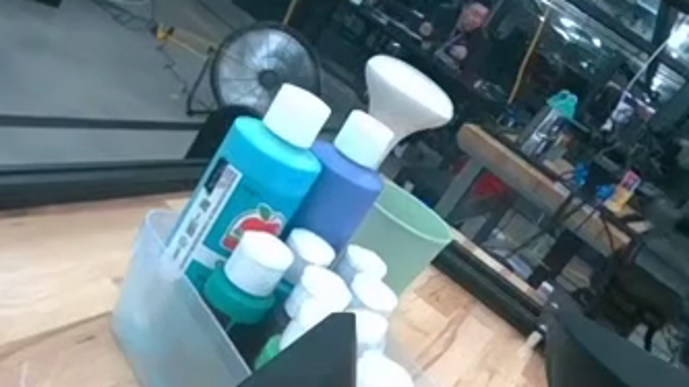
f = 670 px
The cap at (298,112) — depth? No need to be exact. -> 0.33 m.
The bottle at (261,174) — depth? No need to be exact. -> 0.32 m.
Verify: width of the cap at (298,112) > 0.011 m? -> Yes.
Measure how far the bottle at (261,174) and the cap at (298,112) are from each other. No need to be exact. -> 0.04 m.
